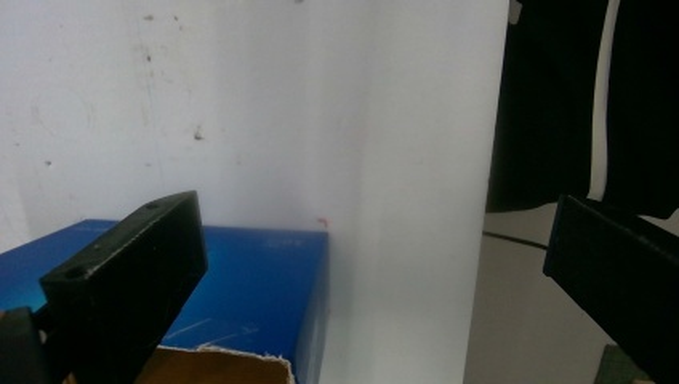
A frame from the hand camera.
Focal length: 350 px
Prompt: In this image, which is closer: pixel (x=61, y=146) or the box at (x=241, y=280)?
Response: The box at (x=241, y=280).

Prompt: Estimate depth: pixel (x=383, y=48). Give it in centimetres. Round it.
Response: 28 cm.

Prompt: dist the box at (x=241, y=280) to pixel (x=383, y=48), in centimetres? Round it.
Response: 21 cm.

